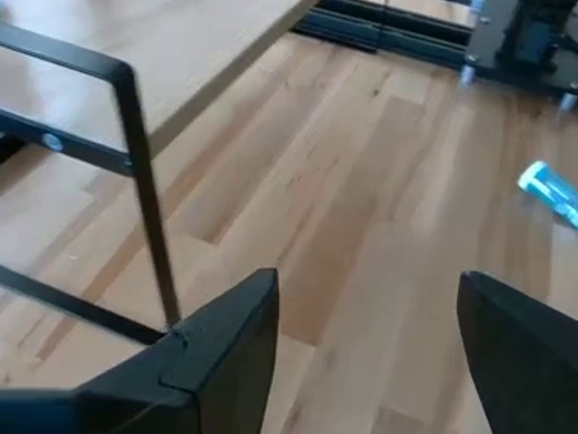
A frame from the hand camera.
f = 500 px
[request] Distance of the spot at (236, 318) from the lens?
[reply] 8.1 centimetres
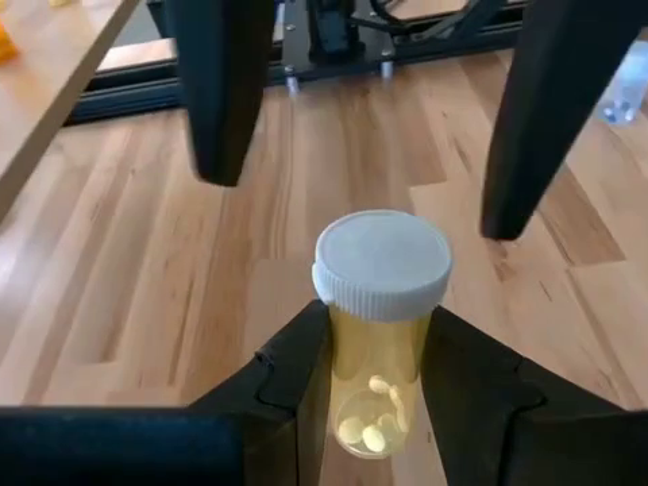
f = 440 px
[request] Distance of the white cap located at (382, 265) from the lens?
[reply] 8.6 centimetres
